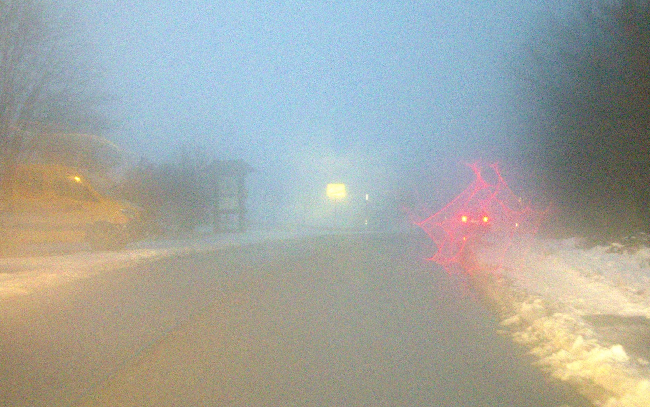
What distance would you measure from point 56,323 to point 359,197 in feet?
167

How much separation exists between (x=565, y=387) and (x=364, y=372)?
164 cm

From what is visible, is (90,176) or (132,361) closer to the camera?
(132,361)

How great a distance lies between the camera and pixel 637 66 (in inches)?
550

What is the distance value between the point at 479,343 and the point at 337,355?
5.65 ft

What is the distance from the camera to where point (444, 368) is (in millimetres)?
10088

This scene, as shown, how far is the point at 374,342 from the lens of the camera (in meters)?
11.6

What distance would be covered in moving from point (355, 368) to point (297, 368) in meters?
0.49

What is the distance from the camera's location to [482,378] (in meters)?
9.38

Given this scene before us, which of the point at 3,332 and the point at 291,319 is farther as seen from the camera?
the point at 291,319

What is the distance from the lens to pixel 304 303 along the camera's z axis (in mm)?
15367

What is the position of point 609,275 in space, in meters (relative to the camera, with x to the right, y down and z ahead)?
(4.26, 1.07, 17.44)

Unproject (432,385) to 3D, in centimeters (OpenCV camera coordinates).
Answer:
(85, 143, 920)

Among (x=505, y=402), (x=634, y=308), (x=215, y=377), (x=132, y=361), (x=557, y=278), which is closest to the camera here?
(x=505, y=402)

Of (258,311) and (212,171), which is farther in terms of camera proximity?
(212,171)

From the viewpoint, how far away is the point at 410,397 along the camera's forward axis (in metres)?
8.55

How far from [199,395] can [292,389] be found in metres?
0.71

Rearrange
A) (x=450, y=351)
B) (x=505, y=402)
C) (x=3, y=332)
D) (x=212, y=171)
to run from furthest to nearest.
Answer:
1. (x=212, y=171)
2. (x=3, y=332)
3. (x=450, y=351)
4. (x=505, y=402)

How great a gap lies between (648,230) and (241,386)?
16917 mm

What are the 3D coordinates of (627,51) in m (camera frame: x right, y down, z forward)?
(3.64, -1.81, 14.01)

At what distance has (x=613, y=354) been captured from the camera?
942 cm

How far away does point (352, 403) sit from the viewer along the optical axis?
8.33 meters

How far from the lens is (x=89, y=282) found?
18.5 metres
